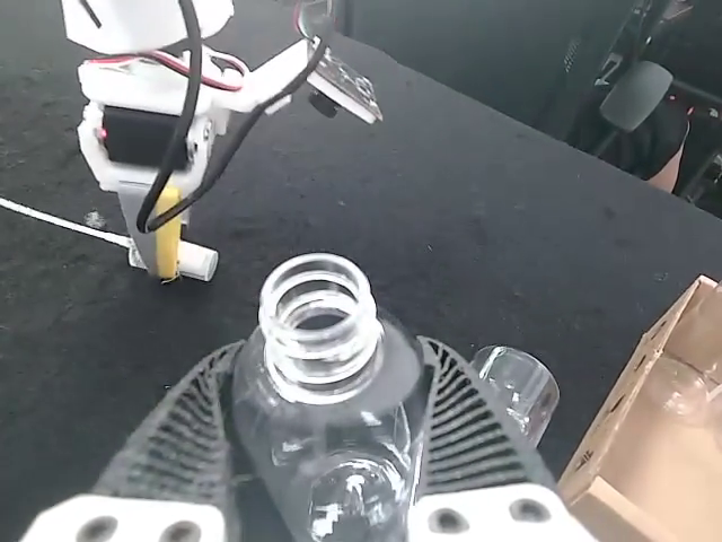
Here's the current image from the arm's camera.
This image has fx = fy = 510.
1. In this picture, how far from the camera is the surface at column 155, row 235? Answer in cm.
22.8
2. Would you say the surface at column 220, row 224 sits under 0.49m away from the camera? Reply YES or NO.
YES
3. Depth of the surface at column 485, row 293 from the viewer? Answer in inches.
11.2
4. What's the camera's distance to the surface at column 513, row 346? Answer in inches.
10.4
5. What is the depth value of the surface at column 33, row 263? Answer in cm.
25.8
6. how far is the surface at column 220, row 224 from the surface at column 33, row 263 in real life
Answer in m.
0.094
